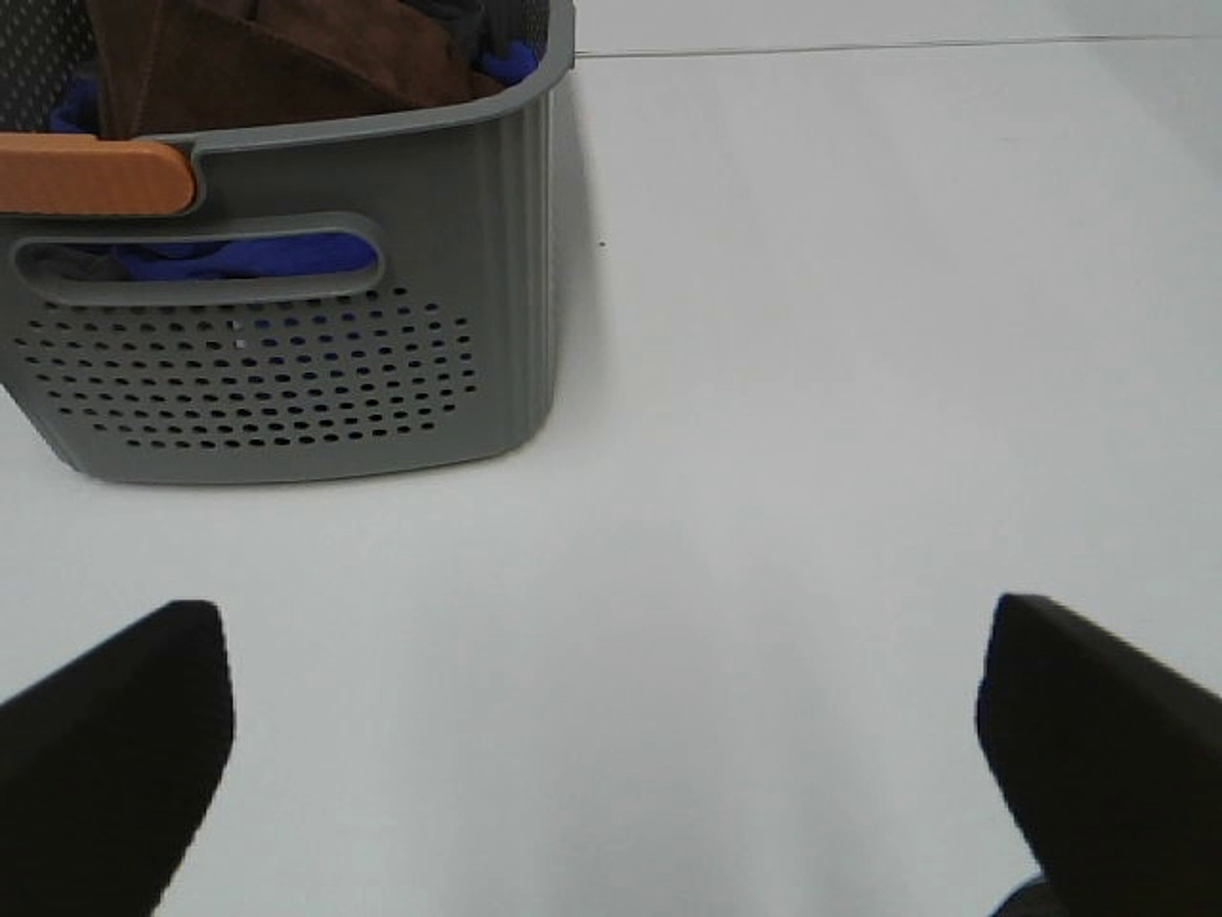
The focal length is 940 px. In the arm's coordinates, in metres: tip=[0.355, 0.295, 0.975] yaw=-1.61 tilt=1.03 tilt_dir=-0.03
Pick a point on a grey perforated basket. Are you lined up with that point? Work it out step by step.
Grey perforated basket: at (289, 365)
Going straight down, the gripper lands: below the picture
Error right in the picture ≈ -0.121 m
Error up in the picture ≈ 0.194 m
Picture right, in the arm's axes = (cos(yaw), sin(yaw)) = (cos(-1.61), sin(-1.61)) = (-0.039, -0.999)
Picture up, in the arm's axes = (-sin(yaw), cos(yaw)) = (0.999, -0.039)
Move = error right × picture right + error up × picture up = -0.121 × (-0.039, -0.999) + 0.194 × (0.999, -0.039) = (0.199, 0.113) m
Target = tip + move = (0.355, 0.295) + (0.199, 0.113) = (0.554, 0.408) m
Length of the move = √(0.199² + 0.113²) = 0.229 m
Lined up (within 0.02 m)? 0.229 ≥ 0.02, so no
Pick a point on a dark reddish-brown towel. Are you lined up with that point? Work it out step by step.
Dark reddish-brown towel: at (289, 58)
Going straight down, the gripper lands: below the picture
Error right in the picture ≈ -0.142 m
Error up in the picture ≈ 0.348 m
Picture right, in the arm's axes = (cos(yaw), sin(yaw)) = (cos(-1.61), sin(-1.61)) = (-0.039, -0.999)
Picture up, in the arm's axes = (-sin(yaw), cos(yaw)) = (0.999, -0.039)
Move = error right × picture right + error up × picture up = -0.142 × (-0.039, -0.999) + 0.348 × (0.999, -0.039) = (0.353, 0.128) m
Target = tip + move = (0.355, 0.295) + (0.353, 0.128) = (0.708, 0.423) m
Length of the move = √(0.353² + 0.128²) = 0.375 m
Lined up (within 0.02 m)? 0.375 ≥ 0.02, so no
